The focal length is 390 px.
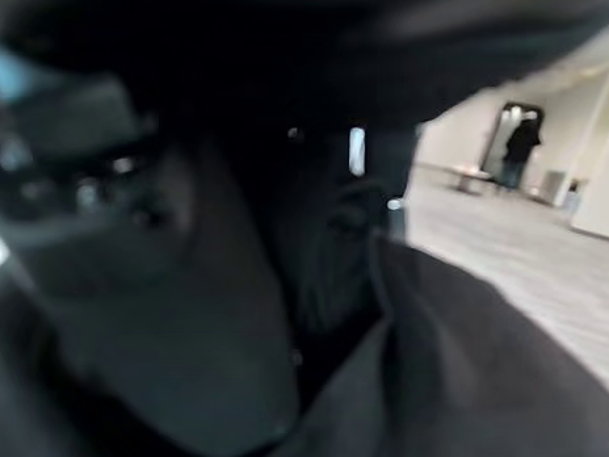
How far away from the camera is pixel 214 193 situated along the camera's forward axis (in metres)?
0.061

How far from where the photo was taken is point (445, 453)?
6.5 cm

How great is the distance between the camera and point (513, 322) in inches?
3.20

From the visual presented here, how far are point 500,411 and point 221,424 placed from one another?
0.159ft

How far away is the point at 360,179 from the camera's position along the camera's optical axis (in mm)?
74

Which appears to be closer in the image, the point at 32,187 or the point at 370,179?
the point at 32,187

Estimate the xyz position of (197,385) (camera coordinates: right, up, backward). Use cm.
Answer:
(-1.7, -2.5, -6.6)

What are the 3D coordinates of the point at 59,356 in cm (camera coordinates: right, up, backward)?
(-4.0, -2.1, -6.8)

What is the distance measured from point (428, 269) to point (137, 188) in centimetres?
5.9

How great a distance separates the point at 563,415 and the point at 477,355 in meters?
0.018

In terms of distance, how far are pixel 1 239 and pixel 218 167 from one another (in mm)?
30

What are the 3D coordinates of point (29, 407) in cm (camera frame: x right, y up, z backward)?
(-4.3, -2.8, -6.6)

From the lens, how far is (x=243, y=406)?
68mm

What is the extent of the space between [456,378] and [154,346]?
0.052 meters

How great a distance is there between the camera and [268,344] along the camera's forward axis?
2.59 inches

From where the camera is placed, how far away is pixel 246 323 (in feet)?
0.208

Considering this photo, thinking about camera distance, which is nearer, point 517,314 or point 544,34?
point 544,34

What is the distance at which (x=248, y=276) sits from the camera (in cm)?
6.4

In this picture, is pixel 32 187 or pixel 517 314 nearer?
pixel 32 187

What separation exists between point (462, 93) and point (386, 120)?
1.3cm

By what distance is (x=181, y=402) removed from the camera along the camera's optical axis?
68 millimetres
